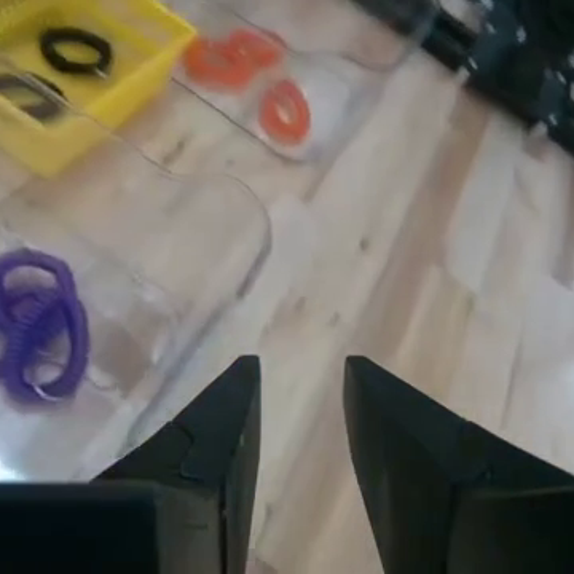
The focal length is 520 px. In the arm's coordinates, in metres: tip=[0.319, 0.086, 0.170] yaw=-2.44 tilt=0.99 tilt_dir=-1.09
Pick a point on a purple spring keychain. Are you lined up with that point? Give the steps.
Purple spring keychain: pixel (29, 311)
Going straight down, the gripper lands at: (161, 535)
Gap right in the picture: about -0.085 m
Gap up in the picture: about 0.098 m
Picture right, in the arm's axes = (cos(yaw), sin(yaw)) = (cos(-2.44), sin(-2.44)) = (-0.764, -0.645)
Picture up, in the arm's axes = (-sin(yaw), cos(yaw)) = (0.645, -0.764)
Move = gap right * picture right + gap up * picture up = -0.085 * (-0.764, -0.645) + 0.098 * (0.645, -0.764) = (0.128, -0.020) m
Goal = tip + move = (0.319, 0.086) + (0.128, -0.020) = (0.447, 0.066) m
Length of the move = sqrt(0.128^2 + (-0.020)^2) = 0.130 m
Lined up (within 0.02 m)? 0.130 >= 0.02, so no
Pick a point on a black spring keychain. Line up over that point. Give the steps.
Black spring keychain: pixel (69, 34)
Going straight down, the gripper lands at: (161, 535)
Gap right in the picture: about -0.114 m
Gap up in the picture: about 0.337 m
Picture right, in the arm's axes = (cos(yaw), sin(yaw)) = (cos(-2.44), sin(-2.44)) = (-0.764, -0.645)
Picture up, in the arm's axes = (-sin(yaw), cos(yaw)) = (0.645, -0.764)
Move = gap right * picture right + gap up * picture up = -0.114 * (-0.764, -0.645) + 0.337 * (0.645, -0.764) = (0.304, -0.184) m
Goal = tip + move = (0.319, 0.086) + (0.304, -0.184) = (0.623, -0.098) m
Length of the move = sqrt(0.304^2 + (-0.184)^2) = 0.355 m
Lined up to begin with (within 0.02 m)? 0.355 >= 0.02, so no
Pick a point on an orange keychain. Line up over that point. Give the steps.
Orange keychain: pixel (284, 114)
Going straight down, the gripper lands at: (161, 535)
Gap right in the picture: about 0.066 m
Gap up in the picture: about 0.332 m
Picture right, in the arm's axes = (cos(yaw), sin(yaw)) = (cos(-2.44), sin(-2.44)) = (-0.764, -0.645)
Picture up, in the arm's axes = (-sin(yaw), cos(yaw)) = (0.645, -0.764)
Move = gap right * picture right + gap up * picture up = 0.066 * (-0.764, -0.645) + 0.332 * (0.645, -0.764) = (0.164, -0.296) m
Goal = tip + move = (0.319, 0.086) + (0.164, -0.296) = (0.483, -0.210) m
Length of the move = sqrt(0.164^2 + (-0.296)^2) = 0.338 m
Lined up to begin with (within 0.02 m)? 0.338 >= 0.02, so no
